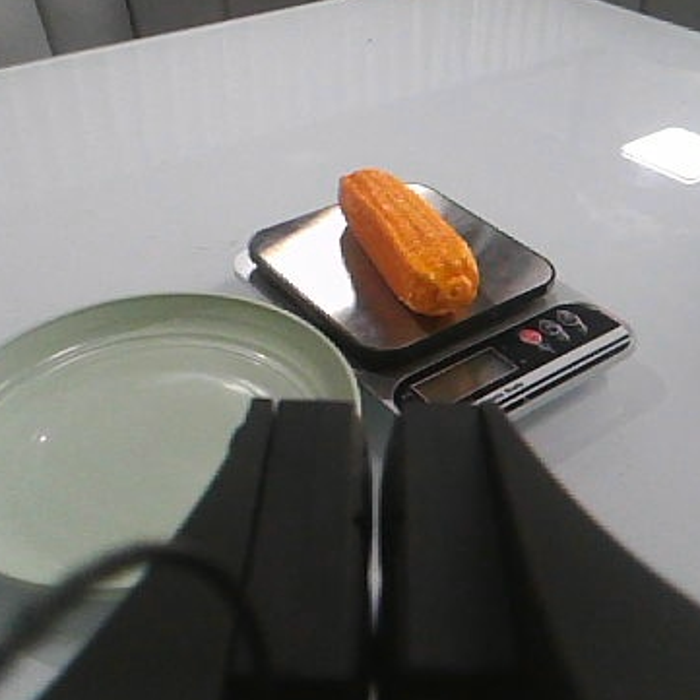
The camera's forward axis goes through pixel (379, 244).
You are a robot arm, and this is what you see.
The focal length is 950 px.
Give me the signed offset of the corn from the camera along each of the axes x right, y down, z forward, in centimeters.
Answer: [2.2, 0.8, 48.1]
